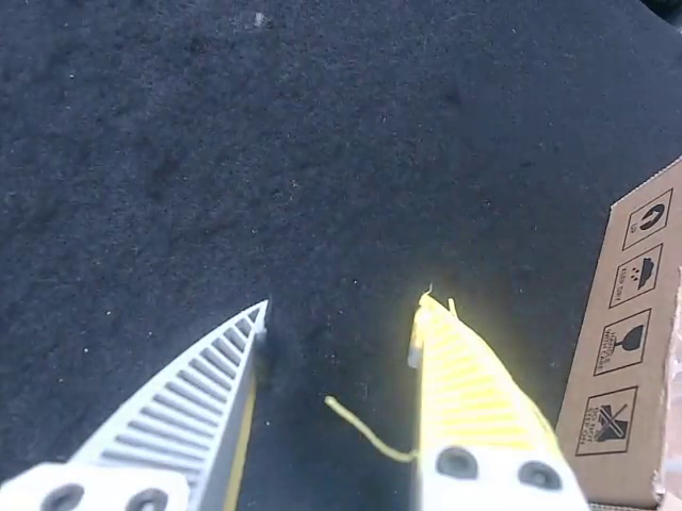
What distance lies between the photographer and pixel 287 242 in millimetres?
189

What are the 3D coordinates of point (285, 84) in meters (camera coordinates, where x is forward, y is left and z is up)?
(0.223, 0.020, 0.075)

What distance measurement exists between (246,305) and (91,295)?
52mm

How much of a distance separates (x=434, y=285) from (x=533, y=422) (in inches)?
4.25

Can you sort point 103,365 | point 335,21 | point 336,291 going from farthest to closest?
point 335,21 → point 336,291 → point 103,365

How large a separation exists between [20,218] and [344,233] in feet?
0.38

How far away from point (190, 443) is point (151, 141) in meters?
0.14

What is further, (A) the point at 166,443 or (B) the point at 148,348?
(B) the point at 148,348

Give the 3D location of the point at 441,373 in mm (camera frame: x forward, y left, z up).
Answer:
(106, -25, -27)

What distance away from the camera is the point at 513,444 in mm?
84

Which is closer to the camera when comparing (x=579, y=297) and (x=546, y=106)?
(x=579, y=297)

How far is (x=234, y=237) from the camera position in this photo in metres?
0.18

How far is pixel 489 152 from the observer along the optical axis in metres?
0.23

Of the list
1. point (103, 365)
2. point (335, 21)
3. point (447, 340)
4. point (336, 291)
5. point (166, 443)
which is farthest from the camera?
point (335, 21)

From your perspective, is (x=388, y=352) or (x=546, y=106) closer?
(x=388, y=352)

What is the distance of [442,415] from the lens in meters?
0.09

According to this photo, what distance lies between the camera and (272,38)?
0.23m

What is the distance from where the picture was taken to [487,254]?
0.681 ft

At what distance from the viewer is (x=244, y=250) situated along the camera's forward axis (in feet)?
0.60

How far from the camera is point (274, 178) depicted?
0.656 feet

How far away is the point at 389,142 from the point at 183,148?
9.1 cm

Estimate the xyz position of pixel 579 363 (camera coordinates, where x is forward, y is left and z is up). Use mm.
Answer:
(191, -99, -45)

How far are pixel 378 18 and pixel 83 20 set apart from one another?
0.14m
